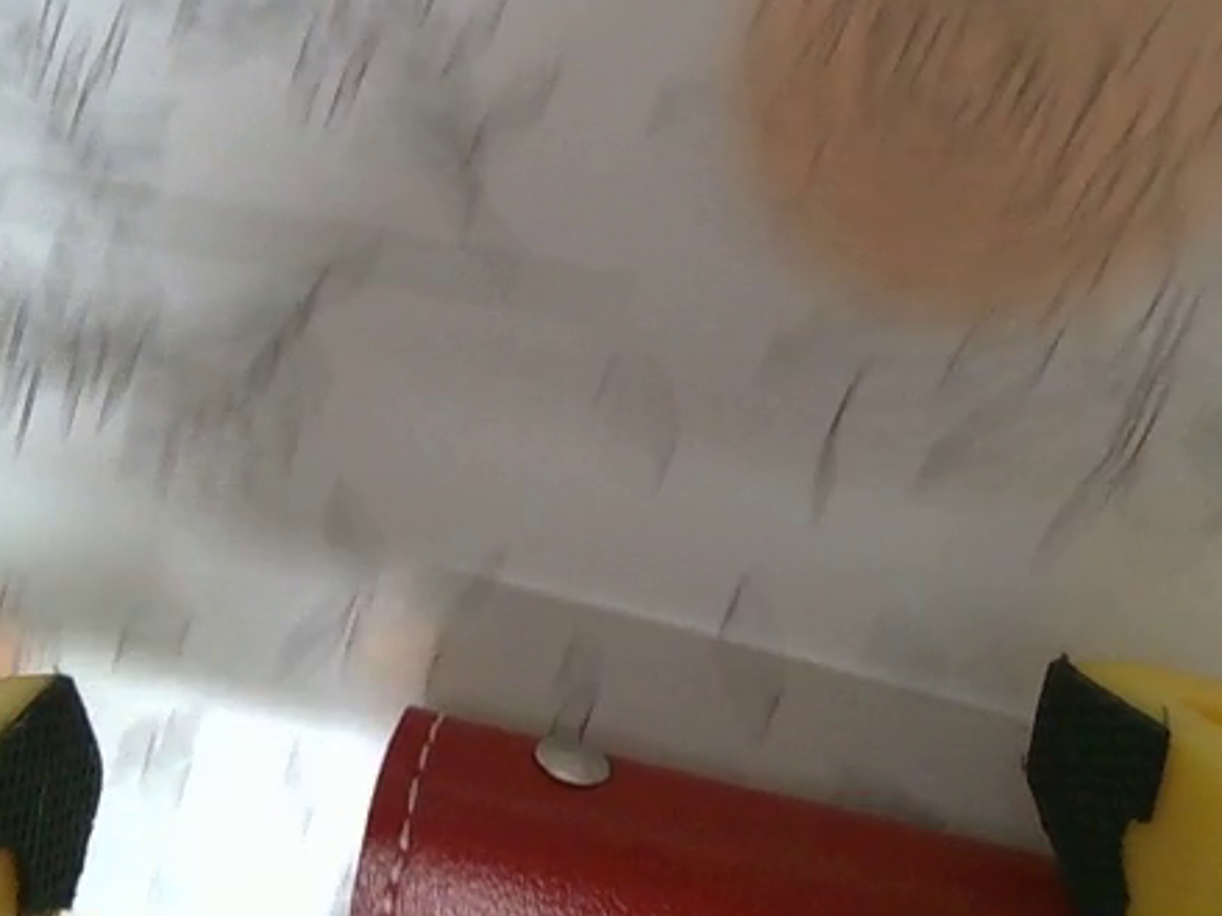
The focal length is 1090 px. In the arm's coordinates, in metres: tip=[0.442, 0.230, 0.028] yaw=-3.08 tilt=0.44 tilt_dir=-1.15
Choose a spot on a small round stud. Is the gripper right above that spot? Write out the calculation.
Small round stud: at (572, 764)
Where the gripper would land: (585, 672)
Offset right in the picture ≈ -0.001 m
Offset up in the picture ≈ -0.008 m
Picture right, in the arm's axes = (cos(yaw), sin(yaw)) = (cos(-3.08), sin(-3.08)) = (-0.998, -0.062)
Picture up, in the arm's axes = (-sin(yaw), cos(yaw)) = (0.062, -0.998)
Move = offset right × picture right + offset up × picture up = -0.001 × (-0.998, -0.062) + (-0.008) × (0.062, -0.998) = (0.001, 0.008) m
New position = tip + move = (0.442, 0.230) + (0.001, 0.008) = (0.443, 0.238) m
Length of the move = √(0.001² + 0.008²) = 0.008 m
Lined up (within 0.02 m)? 0.008 < 0.02, so yes
